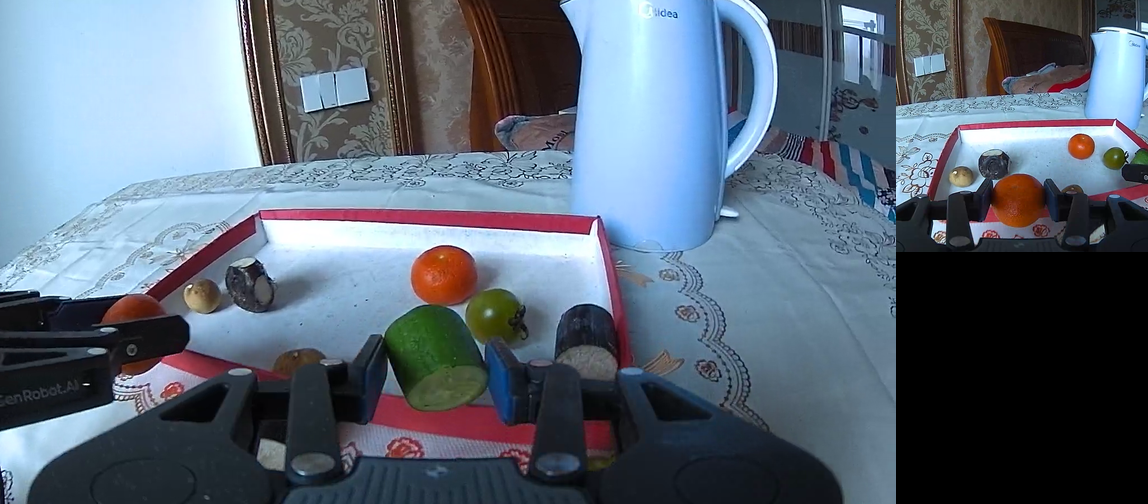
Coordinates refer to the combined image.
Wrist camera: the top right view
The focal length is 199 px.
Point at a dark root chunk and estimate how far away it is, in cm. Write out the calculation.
Pixel: (994, 164)
Endpoints: (978, 164), (1009, 164)
Size in the image = 1009 − 978 = 31 px
Physical size ≈ 4.1 cm
Depth = focal length × physical size / size in the image = 199 × 4.1 / 31 = 26.3 cm
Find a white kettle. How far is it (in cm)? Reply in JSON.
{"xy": [1120, 76], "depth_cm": 38.1}
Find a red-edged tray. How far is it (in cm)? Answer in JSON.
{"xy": [1036, 126], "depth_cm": 35.9}
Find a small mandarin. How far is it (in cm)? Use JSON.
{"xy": [1081, 146], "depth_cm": 29.3}
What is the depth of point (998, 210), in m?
0.129
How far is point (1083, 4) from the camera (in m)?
2.269
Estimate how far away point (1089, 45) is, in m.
2.847
